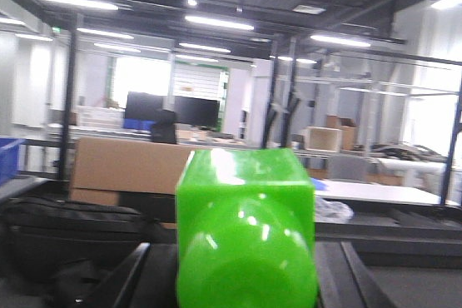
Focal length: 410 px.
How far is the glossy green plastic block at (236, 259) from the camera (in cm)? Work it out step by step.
Actual span ≈ 2.9 cm
Endpoints: (178, 260), (313, 259)
Span in the image = sqrt((313 - 178)^2 + (260 - 259)^2) = 135 px
Distance = focal length * actual span / span in the image = 410 * 2.9 / 135 = 8.8 cm
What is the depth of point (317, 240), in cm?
125.7
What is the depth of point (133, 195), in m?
0.995
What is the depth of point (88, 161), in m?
0.974
